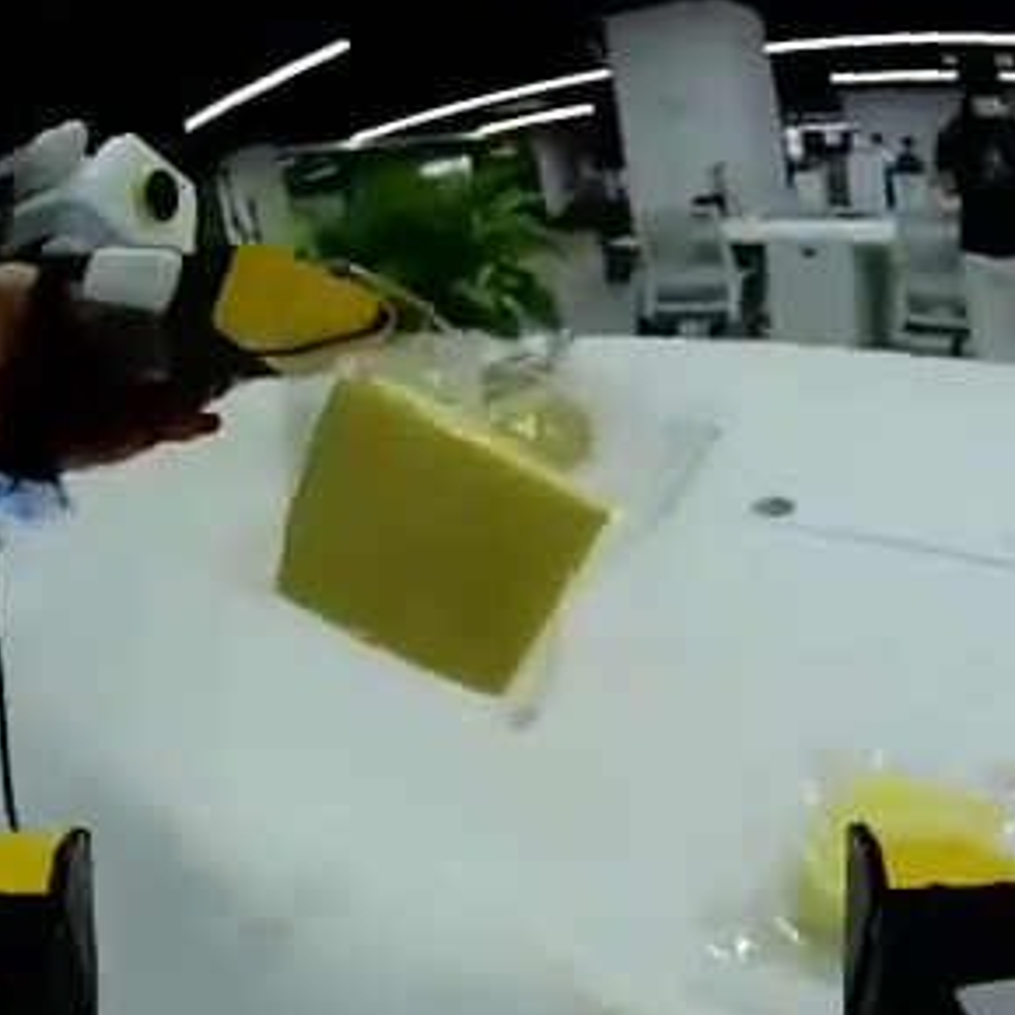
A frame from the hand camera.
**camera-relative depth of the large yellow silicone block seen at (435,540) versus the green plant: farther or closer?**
Closer

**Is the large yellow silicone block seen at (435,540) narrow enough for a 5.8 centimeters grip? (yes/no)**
No

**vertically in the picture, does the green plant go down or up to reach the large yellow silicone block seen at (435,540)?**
Down

